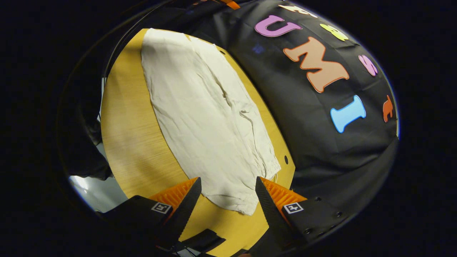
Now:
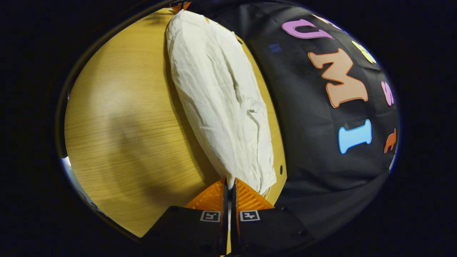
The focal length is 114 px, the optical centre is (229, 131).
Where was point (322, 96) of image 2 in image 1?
[306, 85]
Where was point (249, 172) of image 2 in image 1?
[251, 160]
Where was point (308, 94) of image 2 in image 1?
[293, 87]
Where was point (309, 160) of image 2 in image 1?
[310, 146]
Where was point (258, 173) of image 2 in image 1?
[260, 160]
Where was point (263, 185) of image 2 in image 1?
[268, 171]
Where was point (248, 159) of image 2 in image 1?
[248, 148]
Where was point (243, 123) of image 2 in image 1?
[236, 122]
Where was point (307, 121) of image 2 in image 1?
[298, 111]
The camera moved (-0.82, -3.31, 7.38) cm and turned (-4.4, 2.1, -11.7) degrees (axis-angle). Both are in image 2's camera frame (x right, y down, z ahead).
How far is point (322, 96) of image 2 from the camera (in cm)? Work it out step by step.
Same point in image 1: (306, 85)
Lens distortion: too large to triangulate
Estimated depth: about 44.6 cm
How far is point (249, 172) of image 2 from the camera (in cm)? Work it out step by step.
Same point in image 1: (251, 160)
Lens distortion: too large to triangulate
Estimated depth: about 24.2 cm
